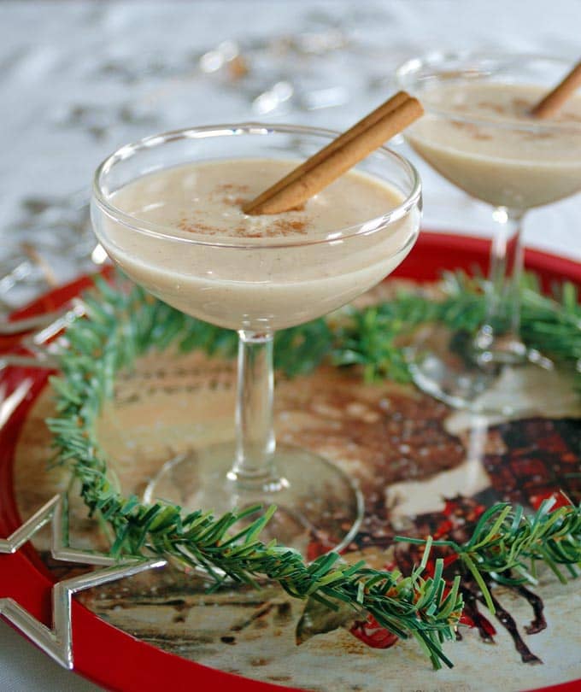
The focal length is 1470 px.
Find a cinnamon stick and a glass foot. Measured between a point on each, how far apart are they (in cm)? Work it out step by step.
Cinnamon stick: pixel (338, 156), depth ~ 41.5 cm
Glass foot: pixel (290, 489), depth ~ 46.2 cm
Gap across the image ~ 9.9 cm
Depth gap = 46.2 - 41.5 = 4.7 cm
Distance = sqrt(gap across the image**2 + depth gap**2) = sqrt(9.9**2 + 4.7**2) = 11.0 cm
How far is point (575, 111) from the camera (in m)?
0.516
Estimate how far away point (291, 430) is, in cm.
49.2
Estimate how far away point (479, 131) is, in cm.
49.2
